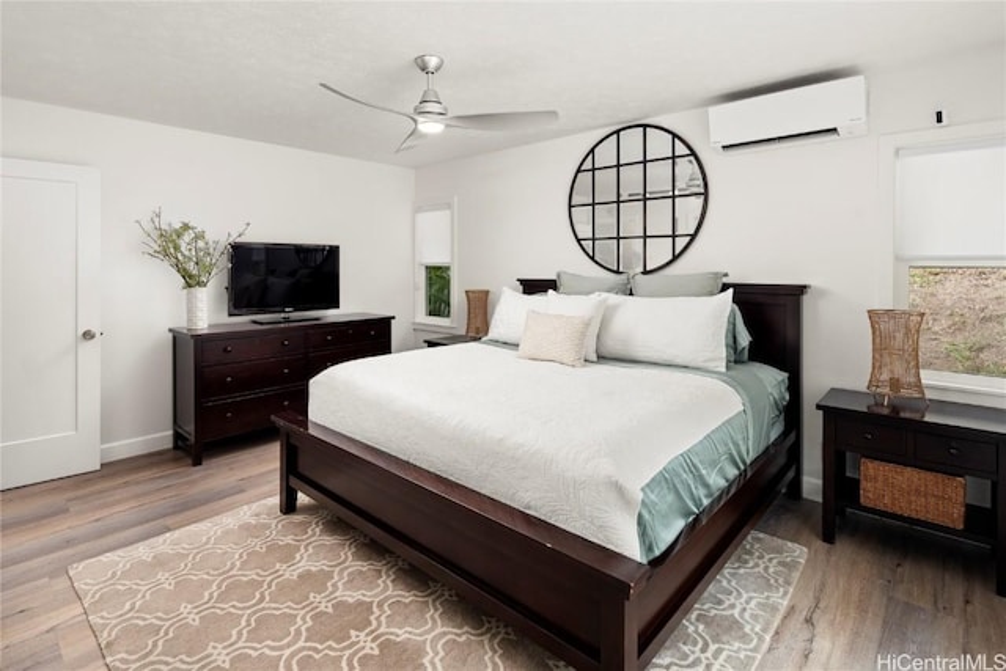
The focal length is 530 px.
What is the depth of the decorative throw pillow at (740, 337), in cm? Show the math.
Opposite edges: (736, 304), (735, 363)
True span: about 34.4 cm
Apparent span = sqrt((736 - 735)^2 + (363 - 304)^2) = 59 px
Distance = focal length * true span / apparent span = 530 * 34.4 / 59 = 309.0 cm
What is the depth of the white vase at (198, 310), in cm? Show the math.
Opposite edges: (196, 286), (198, 329)
True span: about 31.8 cm
Apparent span = sqrt((198 - 196)^2 + (329 - 286)^2) = 43 px
Distance = focal length * true span / apparent span = 530 * 31.8 / 43 = 392.0 cm
